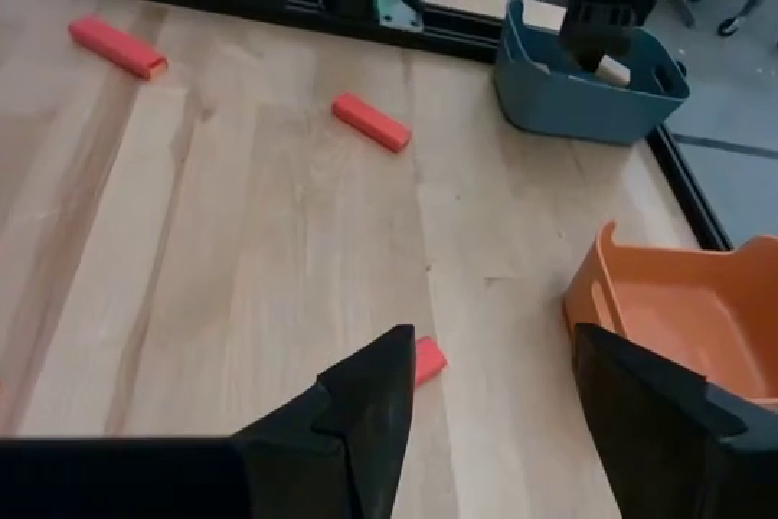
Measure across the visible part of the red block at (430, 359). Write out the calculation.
True size ≈ 2.8 cm
Edges: (430, 338), (430, 379)
Size in the image = 379 − 338 = 41 px
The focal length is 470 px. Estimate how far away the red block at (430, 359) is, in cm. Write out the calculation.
Depth = focal length × true size / size in the image = 470 × 2.8 / 41 = 32.1 cm
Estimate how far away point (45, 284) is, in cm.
28.3
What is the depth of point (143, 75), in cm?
39.2
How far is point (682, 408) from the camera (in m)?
0.066
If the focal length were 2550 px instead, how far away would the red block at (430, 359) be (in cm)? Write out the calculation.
Depth = focal length × true size / size in the image = 2550 × 2.8 / 41 = 174.1 cm
